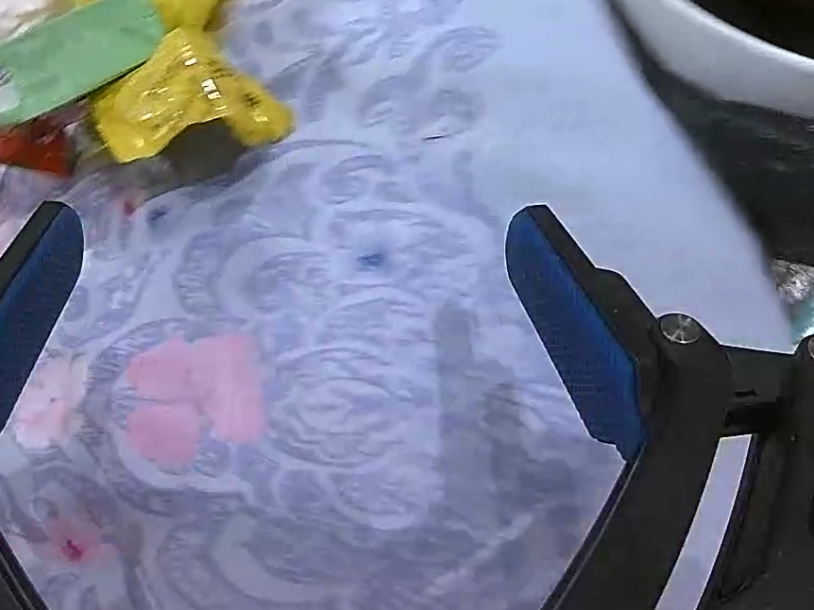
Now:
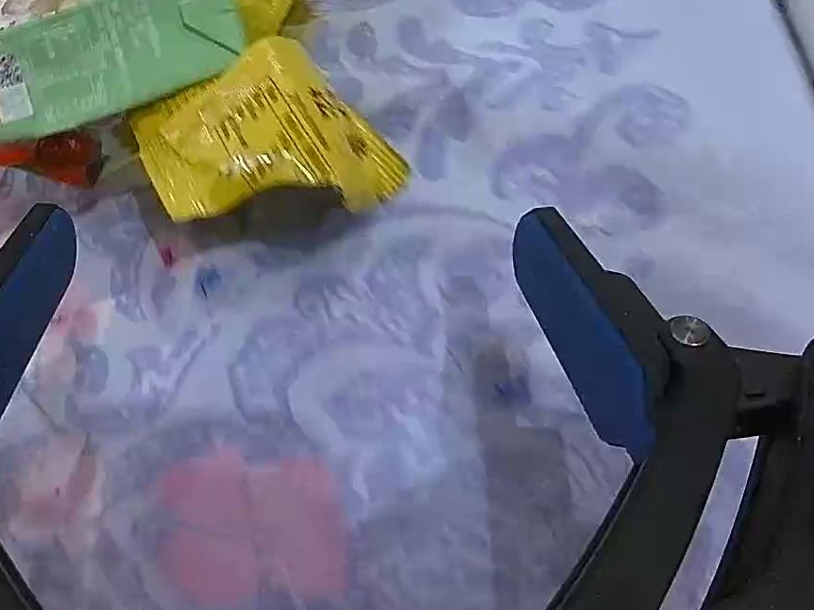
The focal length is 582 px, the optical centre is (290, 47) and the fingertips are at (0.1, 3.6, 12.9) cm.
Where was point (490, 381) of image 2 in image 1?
[357, 253]
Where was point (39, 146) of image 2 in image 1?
[27, 136]
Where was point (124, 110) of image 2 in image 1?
[84, 94]
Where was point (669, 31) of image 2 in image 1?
out of view
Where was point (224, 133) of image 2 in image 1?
[154, 99]
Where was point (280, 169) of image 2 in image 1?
[192, 113]
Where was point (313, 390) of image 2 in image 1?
[232, 280]
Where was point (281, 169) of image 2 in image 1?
[193, 113]
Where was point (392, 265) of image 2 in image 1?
[284, 185]
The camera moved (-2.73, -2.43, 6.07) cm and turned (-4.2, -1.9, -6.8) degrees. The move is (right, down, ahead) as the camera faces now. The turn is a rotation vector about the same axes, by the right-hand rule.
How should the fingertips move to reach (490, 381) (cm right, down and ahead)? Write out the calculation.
Match in image 1: (357, 253)
Lens distortion: too large to triangulate
Depth ≈ 11.2 cm
Right of the camera ≈ 4.6 cm
Down from the camera ≈ 7.7 cm
Offset = (right, down, depth) − fingertips = (4.6, 7.7, 11.2) − (0.1, 3.6, 12.9) = (4.5, 4.1, -1.7) cm
Is that point where the fingertips would close? no
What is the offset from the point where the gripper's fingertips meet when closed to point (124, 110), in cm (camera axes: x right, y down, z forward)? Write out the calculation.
Match in image 1: (84, 94)
Lens distortion: small
Without the rotation = (84, 94) rotated by (4.2, 1.9, 6.8) degrees = (104, 28)
Disparity in y = 28 − 110 = -82 px
Pixels from centre = 28 − 47 = -19 px
Depth = (focal length × move down − pixels from centre × move ahead) ÷ disparity = (582 × (-2.43) − (-19) × 6.07) ÷ (-82) = (-1414.26 − (-115.33)) ÷ (-82) = -1298.93 ÷ (-82) = 15.8 cm
Right of the camera ≈ -4.7 cm
Down from the camera ≈ 1.8 cm
Offset = (right, down, depth) − fingertips = (-4.7, 1.8, 15.8) − (0.1, 3.6, 12.9) = (-4.8, -1.8, 2.9) cm
Is that point where the fingertips would close? no
